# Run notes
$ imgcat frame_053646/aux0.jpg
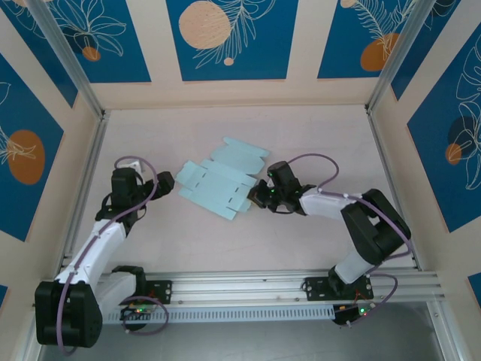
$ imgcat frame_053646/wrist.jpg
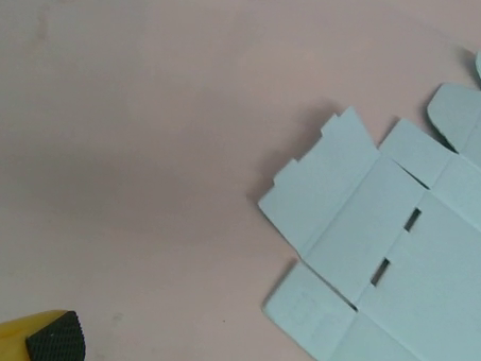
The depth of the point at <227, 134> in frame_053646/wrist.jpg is 250 mm.
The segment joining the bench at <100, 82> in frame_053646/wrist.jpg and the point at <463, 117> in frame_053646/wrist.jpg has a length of 279 mm.
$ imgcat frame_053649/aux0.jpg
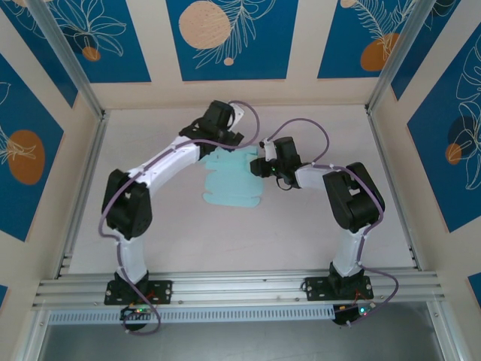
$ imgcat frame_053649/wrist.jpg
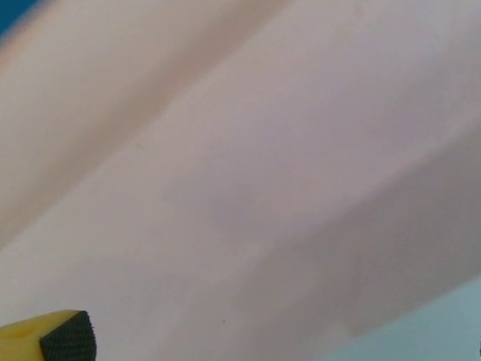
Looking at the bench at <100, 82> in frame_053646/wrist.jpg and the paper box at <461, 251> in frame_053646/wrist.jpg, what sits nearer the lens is the bench.
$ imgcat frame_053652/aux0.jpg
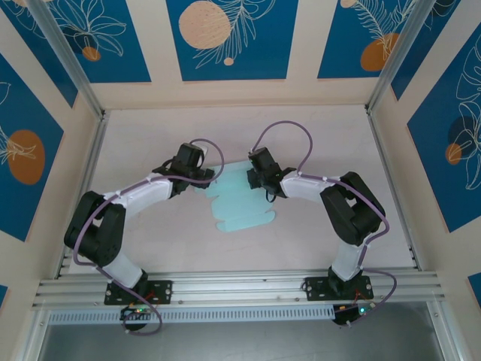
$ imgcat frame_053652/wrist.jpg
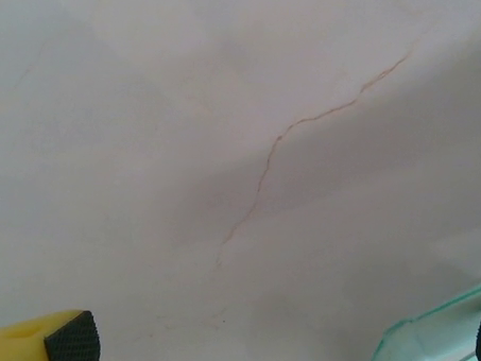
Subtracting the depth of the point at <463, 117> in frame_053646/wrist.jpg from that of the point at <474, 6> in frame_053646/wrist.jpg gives 65 mm.
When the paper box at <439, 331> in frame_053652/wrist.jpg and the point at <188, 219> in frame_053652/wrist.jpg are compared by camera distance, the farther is the point at <188, 219> in frame_053652/wrist.jpg.
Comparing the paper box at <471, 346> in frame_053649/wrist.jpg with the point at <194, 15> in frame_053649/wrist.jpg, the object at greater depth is the point at <194, 15> in frame_053649/wrist.jpg.
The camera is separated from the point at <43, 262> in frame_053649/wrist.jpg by 410 mm.
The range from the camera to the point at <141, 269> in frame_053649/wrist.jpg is 352 mm.
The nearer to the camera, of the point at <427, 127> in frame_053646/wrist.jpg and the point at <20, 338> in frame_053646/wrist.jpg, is the point at <20, 338> in frame_053646/wrist.jpg.
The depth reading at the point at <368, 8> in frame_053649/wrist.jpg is 327 mm.
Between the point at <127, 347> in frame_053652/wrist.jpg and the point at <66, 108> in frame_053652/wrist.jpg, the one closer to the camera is the point at <127, 347> in frame_053652/wrist.jpg.
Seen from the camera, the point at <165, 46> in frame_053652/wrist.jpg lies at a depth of 224 mm.
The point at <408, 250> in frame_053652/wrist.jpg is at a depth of 163 mm.
